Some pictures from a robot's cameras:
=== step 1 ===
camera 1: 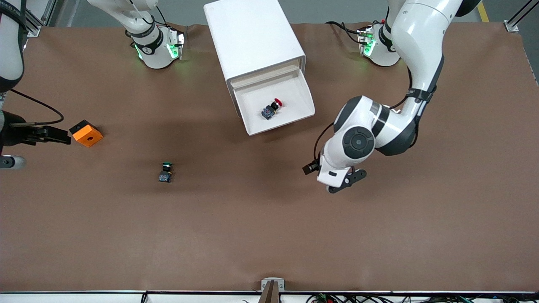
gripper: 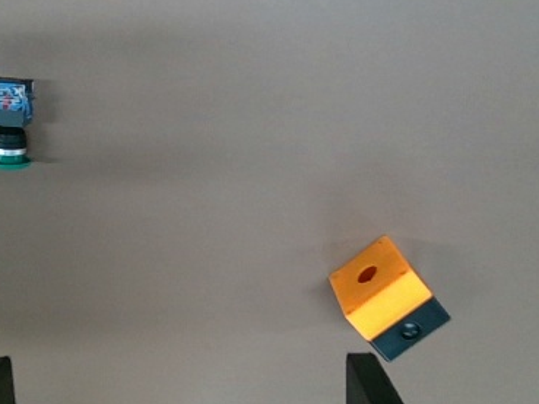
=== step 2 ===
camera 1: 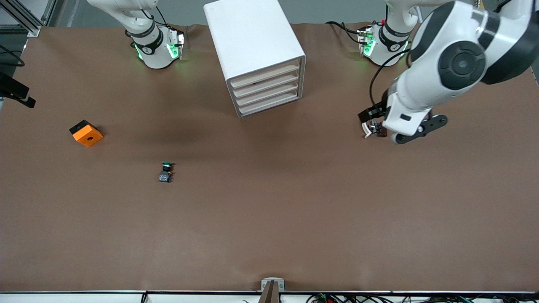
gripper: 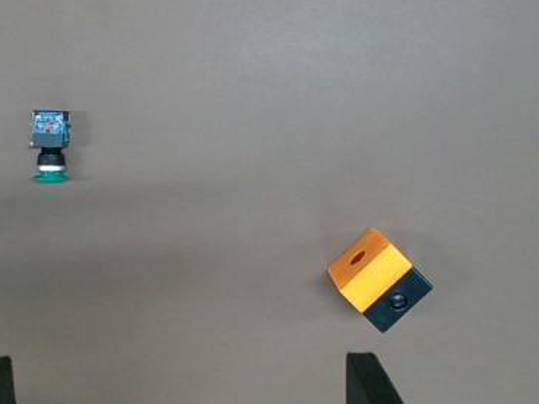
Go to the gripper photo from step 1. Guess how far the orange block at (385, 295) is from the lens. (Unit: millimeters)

510 millimeters.

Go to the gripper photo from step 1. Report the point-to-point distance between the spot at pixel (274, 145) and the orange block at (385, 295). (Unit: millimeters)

165 millimeters.

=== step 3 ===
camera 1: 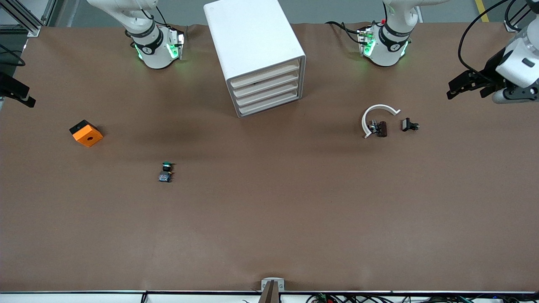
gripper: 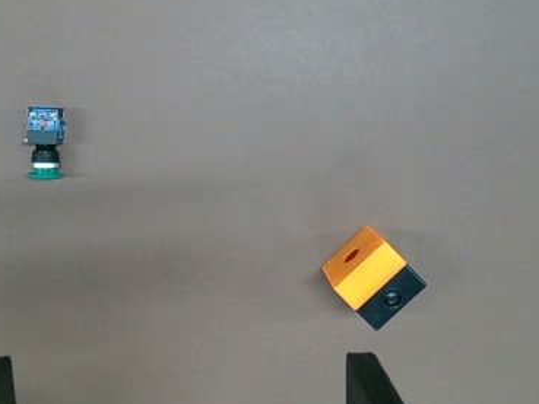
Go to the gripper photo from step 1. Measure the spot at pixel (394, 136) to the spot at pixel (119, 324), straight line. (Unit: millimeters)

331 millimeters.

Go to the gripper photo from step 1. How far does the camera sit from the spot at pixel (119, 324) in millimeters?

577 millimeters.

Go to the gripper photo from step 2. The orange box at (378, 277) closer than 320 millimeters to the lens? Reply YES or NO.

NO.

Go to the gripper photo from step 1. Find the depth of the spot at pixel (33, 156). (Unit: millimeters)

503 millimeters.

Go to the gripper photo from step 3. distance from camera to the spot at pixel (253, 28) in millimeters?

603 millimeters.

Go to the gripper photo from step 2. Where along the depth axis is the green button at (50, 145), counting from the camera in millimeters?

583 millimeters.

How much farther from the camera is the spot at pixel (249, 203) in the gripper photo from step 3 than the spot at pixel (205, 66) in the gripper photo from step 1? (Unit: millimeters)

149 millimeters.

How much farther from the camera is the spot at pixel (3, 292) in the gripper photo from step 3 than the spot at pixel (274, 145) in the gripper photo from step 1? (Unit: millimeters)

111 millimeters.

